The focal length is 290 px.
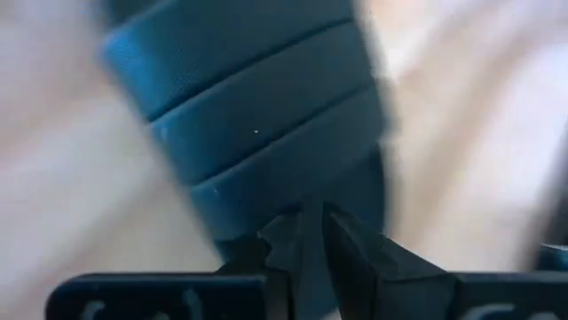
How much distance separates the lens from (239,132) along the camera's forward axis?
91 millimetres

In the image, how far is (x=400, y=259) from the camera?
0.063m

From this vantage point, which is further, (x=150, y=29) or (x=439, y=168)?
(x=439, y=168)

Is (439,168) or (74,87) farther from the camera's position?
(439,168)

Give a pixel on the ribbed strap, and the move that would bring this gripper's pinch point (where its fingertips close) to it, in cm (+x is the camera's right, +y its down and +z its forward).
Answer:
(265,169), offset (-1.7, -1.7, -1.5)

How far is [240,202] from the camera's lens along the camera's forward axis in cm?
9.4

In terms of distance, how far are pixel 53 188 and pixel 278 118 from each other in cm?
10.1

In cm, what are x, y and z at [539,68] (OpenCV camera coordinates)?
(22.5, -8.4, 25.3)

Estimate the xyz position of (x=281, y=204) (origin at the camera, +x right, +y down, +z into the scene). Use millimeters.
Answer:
(-2, 14, 98)

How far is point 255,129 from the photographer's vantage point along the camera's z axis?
0.093 metres

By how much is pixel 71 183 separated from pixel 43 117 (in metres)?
0.032

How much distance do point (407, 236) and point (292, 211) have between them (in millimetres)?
98

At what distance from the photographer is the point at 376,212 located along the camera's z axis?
4.74 inches

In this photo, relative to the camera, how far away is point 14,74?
125mm

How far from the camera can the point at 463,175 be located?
0.188 m

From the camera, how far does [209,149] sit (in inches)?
3.52

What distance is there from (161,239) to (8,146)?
2.86 inches

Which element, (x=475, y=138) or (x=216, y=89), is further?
(x=475, y=138)
